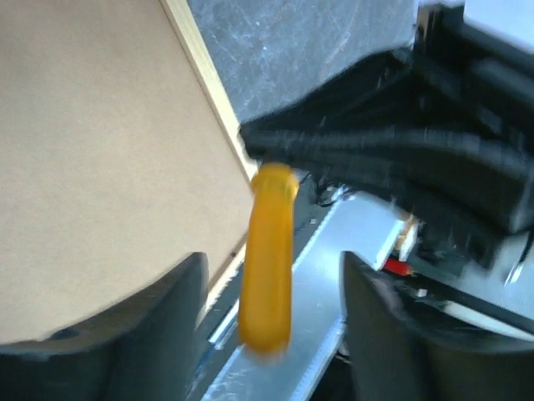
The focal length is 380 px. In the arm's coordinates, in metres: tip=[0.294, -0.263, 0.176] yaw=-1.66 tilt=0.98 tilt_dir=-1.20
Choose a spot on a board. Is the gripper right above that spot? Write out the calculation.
Board: pixel (77, 168)
Where the gripper would land: (67, 165)
Gap right in the picture ≈ 0.006 m
Gap up in the picture ≈ -0.003 m
Picture right, in the arm's axes = (cos(yaw), sin(yaw)) = (cos(-1.66), sin(-1.66)) = (-0.089, -0.996)
Picture up, in the arm's axes = (-sin(yaw), cos(yaw)) = (0.996, -0.089)
Move = gap right × picture right + gap up × picture up = 0.006 × (-0.089, -0.996) + (-0.003) × (0.996, -0.089) = (-0.004, -0.006) m
Goal = tip + move = (0.294, -0.263) + (-0.004, -0.006) = (0.290, -0.269) m
Distance to move = √((-0.004)² + (-0.006)²) = 0.007 m
Lined up (within 0.02 m)? 0.007 < 0.02, so yes
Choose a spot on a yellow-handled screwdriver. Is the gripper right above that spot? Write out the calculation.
Yellow-handled screwdriver: pixel (263, 314)
Where the gripper would land: (67, 165)
Gap right in the picture ≈ -0.036 m, after correcting for the viewing angle (in raw pixels, the point is right of the landing spot)
Gap up in the picture ≈ 0.012 m, after correcting for the viewing angle (in raw pixels, the point is below the landing spot)
Picture right, in the arm's axes = (cos(yaw), sin(yaw)) = (cos(-1.66), sin(-1.66)) = (-0.089, -0.996)
Picture up, in the arm's axes = (-sin(yaw), cos(yaw)) = (0.996, -0.089)
Move = gap right × picture right + gap up × picture up = -0.036 × (-0.089, -0.996) + 0.012 × (0.996, -0.089) = (0.015, 0.035) m
Goal = tip + move = (0.294, -0.263) + (0.015, 0.035) = (0.309, -0.228) m
Distance to move = √(0.015² + 0.035²) = 0.038 m
Lined up (within 0.02 m)? 0.038 ≥ 0.02, so no
